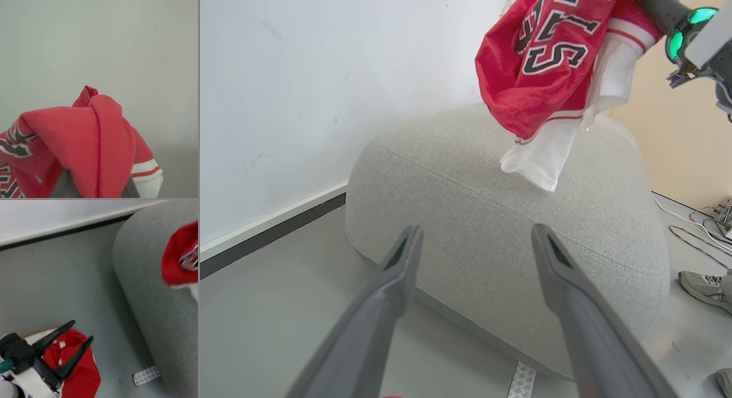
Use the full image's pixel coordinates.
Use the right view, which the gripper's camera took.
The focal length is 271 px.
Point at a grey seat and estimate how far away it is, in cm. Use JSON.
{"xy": [448, 182], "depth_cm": 41.7}
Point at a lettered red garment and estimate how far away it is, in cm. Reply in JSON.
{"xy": [536, 60], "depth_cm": 25.6}
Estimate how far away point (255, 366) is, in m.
0.422
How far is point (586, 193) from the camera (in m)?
0.434
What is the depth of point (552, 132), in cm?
35.2
